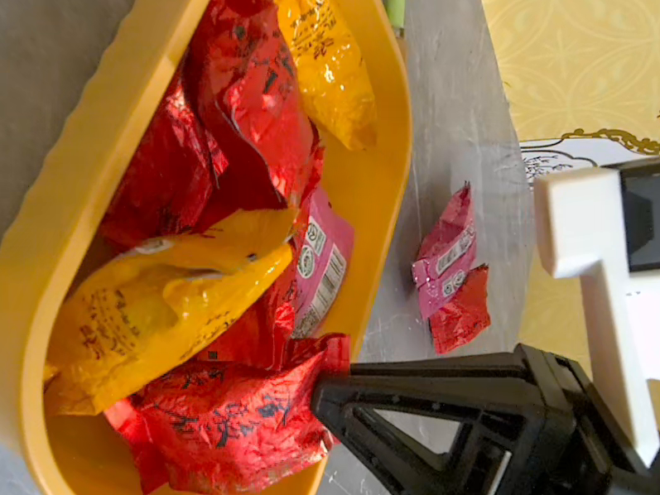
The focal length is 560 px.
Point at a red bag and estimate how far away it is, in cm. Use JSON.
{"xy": [224, 430], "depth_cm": 21.4}
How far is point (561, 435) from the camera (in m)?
0.186
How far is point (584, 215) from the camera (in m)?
0.175
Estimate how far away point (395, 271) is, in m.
0.467
